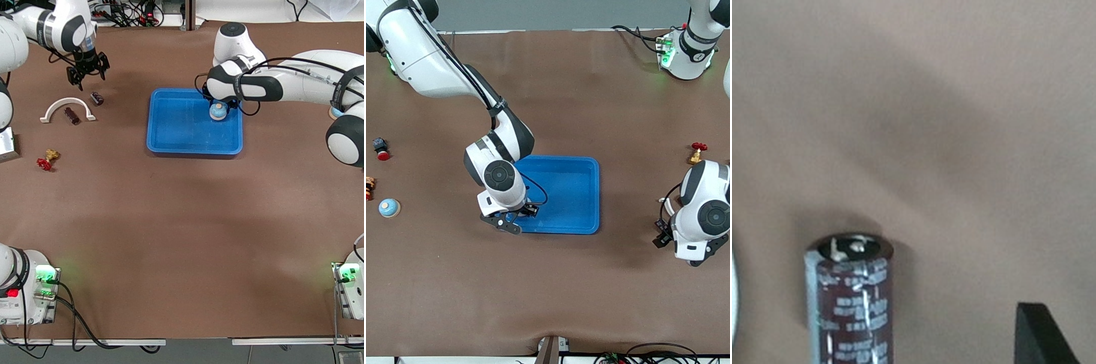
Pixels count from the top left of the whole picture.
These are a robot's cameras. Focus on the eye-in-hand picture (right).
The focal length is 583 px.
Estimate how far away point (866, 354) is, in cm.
19.4
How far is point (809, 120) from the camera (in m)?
0.21
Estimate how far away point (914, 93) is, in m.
0.20
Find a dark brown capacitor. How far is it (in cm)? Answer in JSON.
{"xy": [851, 315], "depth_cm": 19.1}
